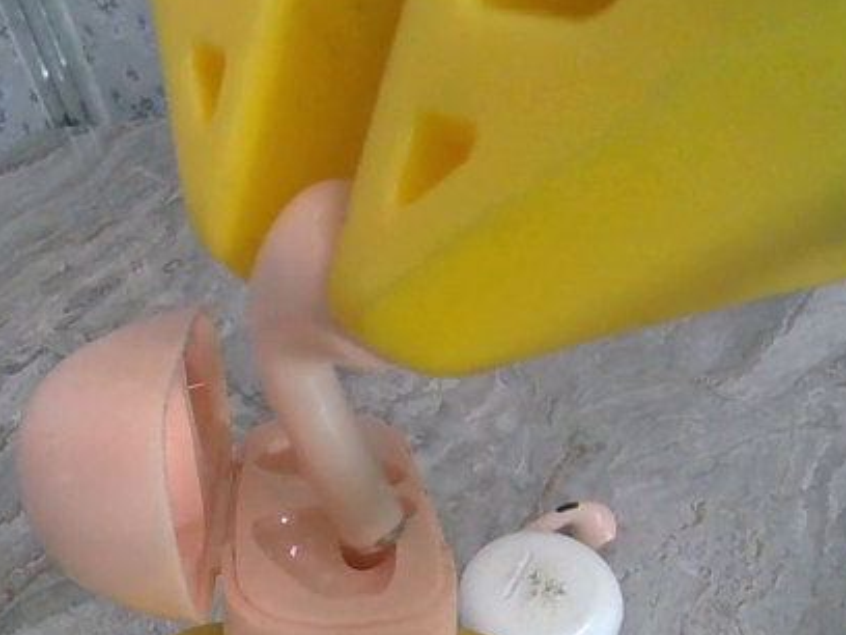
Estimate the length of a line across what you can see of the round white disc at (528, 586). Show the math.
True size ≈ 4.8 cm
Edges: (470, 560), (620, 627)
Apparent size = sqrt((620 - 470)^2 + (627 - 560)^2) = 164 px
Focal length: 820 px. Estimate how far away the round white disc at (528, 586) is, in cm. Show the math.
Depth = focal length * true size / apparent size = 820 * 4.8 / 164 = 24.0 cm
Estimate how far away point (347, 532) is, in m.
0.070
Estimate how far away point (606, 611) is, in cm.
23.8
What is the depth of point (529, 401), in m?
0.338
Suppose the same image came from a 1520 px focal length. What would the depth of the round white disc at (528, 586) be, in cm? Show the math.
Depth = focal length * true size / apparent size = 1520 * 4.8 / 164 = 44.5 cm
